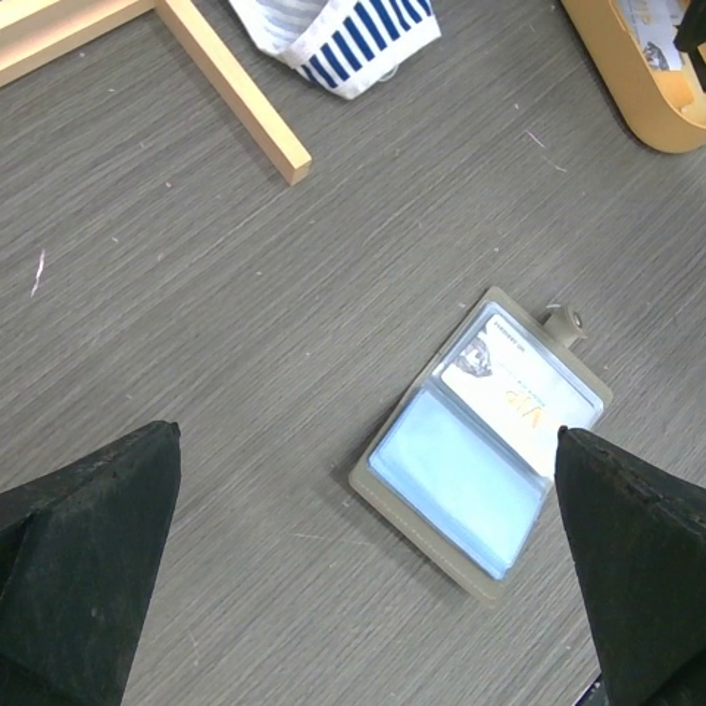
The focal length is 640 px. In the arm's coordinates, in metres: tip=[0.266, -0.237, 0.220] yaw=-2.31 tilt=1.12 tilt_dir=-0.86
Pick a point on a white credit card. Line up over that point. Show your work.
White credit card: pixel (525, 400)
Going straight down, the gripper lands at: (281, 474)
Error right in the picture ≈ 0.139 m
Error up in the picture ≈ 0.043 m
Picture right, in the arm's axes = (cos(yaw), sin(yaw)) = (cos(-2.31), sin(-2.31)) = (-0.674, -0.739)
Picture up, in the arm's axes = (-sin(yaw), cos(yaw)) = (0.739, -0.674)
Move = error right · picture right + error up · picture up = 0.139 · (-0.674, -0.739) + 0.043 · (0.739, -0.674) = (-0.062, -0.132) m
Goal = tip + move = (0.266, -0.237) + (-0.062, -0.132) = (0.204, -0.369) m
Distance to move = √((-0.062)² + (-0.132)²) = 0.146 m
Lined up already (within 0.02 m)? 0.146 ≥ 0.02, so no
